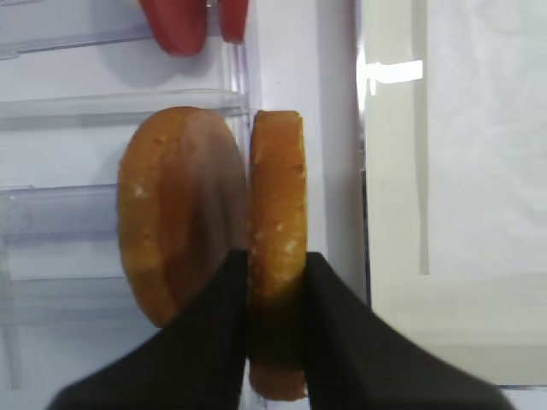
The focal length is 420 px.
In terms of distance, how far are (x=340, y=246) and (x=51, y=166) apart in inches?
7.15

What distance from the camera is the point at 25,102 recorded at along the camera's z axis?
25.8cm

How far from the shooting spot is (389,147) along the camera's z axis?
0.223 metres

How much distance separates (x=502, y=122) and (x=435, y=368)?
0.602 ft

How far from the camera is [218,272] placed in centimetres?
10.2

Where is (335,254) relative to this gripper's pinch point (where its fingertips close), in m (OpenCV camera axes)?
(0.034, 0.011, 0.116)

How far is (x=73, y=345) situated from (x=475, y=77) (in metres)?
0.284

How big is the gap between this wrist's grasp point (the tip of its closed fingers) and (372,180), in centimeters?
12.1

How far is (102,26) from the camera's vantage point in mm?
244

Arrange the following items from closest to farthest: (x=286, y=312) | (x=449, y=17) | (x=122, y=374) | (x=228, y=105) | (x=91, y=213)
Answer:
1. (x=122, y=374)
2. (x=286, y=312)
3. (x=449, y=17)
4. (x=228, y=105)
5. (x=91, y=213)

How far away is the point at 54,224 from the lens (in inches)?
10.37

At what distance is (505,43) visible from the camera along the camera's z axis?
0.680 feet

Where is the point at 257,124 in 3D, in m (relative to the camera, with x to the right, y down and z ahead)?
(-0.005, -0.018, 0.123)

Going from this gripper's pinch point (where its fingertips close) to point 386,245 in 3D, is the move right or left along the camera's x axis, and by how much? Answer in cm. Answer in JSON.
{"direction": "right", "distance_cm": 6.0}

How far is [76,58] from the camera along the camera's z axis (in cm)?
24.9

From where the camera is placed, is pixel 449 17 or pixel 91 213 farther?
pixel 91 213

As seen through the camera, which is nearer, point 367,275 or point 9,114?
point 367,275

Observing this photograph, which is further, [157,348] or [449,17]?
[449,17]

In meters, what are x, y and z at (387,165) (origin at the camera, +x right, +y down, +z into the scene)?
(0.060, -0.011, 0.224)

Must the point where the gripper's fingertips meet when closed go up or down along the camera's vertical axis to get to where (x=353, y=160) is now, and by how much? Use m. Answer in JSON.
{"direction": "up", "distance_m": 0.042}

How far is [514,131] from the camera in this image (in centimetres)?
21.1

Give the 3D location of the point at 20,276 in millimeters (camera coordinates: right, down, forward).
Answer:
(-163, 58, 271)

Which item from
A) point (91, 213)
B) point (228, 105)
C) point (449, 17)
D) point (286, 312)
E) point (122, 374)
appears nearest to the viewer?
point (122, 374)

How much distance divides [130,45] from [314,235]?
0.498 ft

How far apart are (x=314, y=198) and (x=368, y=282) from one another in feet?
0.179

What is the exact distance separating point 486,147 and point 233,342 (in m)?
0.181

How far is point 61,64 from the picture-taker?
25.1cm
